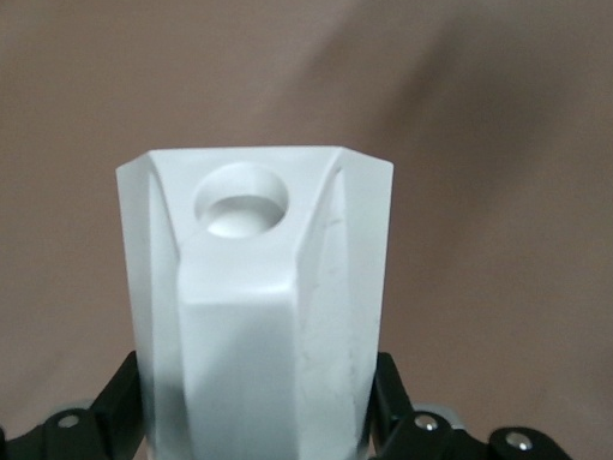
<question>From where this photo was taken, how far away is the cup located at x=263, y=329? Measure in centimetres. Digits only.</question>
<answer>9.8</answer>
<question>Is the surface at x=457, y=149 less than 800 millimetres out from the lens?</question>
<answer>Yes.</answer>
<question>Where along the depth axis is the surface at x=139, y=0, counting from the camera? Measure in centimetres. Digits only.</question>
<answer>52.9</answer>
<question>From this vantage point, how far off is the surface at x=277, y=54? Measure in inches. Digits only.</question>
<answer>21.8</answer>
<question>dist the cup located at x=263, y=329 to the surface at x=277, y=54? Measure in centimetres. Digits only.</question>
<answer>51.1</answer>
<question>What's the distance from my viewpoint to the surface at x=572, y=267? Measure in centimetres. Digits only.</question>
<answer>59.6</answer>
